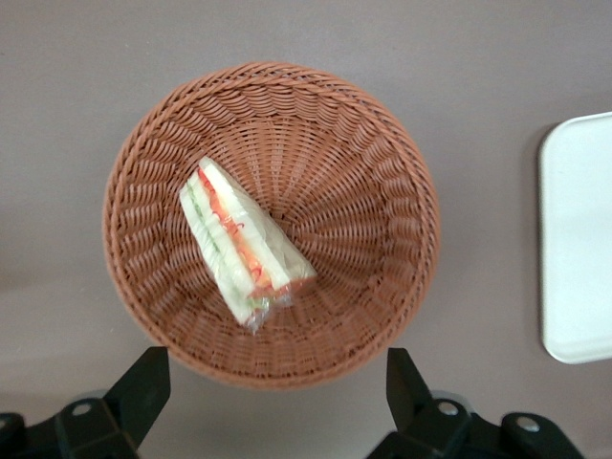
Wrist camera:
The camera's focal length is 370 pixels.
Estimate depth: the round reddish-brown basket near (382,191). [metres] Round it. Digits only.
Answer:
0.35
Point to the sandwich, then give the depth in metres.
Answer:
(241,241), 0.28 m
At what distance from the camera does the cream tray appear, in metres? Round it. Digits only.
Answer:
0.39
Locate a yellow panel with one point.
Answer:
not in view
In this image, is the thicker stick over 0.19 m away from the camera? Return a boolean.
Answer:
not in this picture
